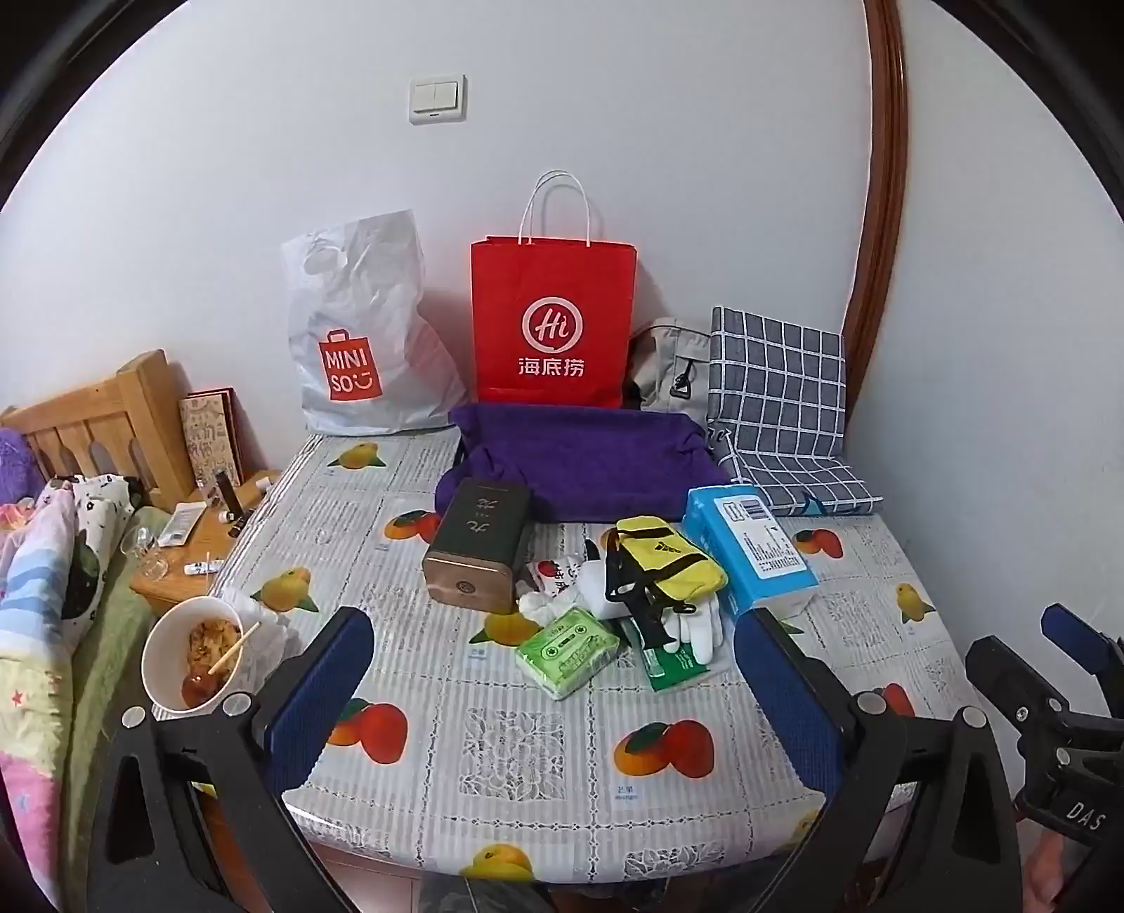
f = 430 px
Can you tell me which is farther away, the checked cushion or the white plastic bag seen at (361,329)?
[1] the white plastic bag
[2] the checked cushion
Answer:
[2] the checked cushion
Need to know how long the dark tin box is before moving on.
[1] 13 cm
[2] 21 cm
Answer:
[1] 13 cm
Which one is more in the foreground, the grey bag seen at (667,364) or the fruit-print table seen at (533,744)?
[1] the grey bag
[2] the fruit-print table
Answer:
[2] the fruit-print table
Is it the yellow pouch or the red paper bag seen at (554,322) that's closer to the camera?
[1] the red paper bag
[2] the yellow pouch
Answer:
[2] the yellow pouch
Set the gripper width for the dark tin box: how wide is it?
[1] 17 cm
[2] 38 cm
[3] 8 cm
[4] 81 cm
Answer:
[3] 8 cm
Estimate the distance between the camera and the dark tin box.
[1] 38 cm
[2] 60 cm
[3] 23 cm
Answer:
[1] 38 cm
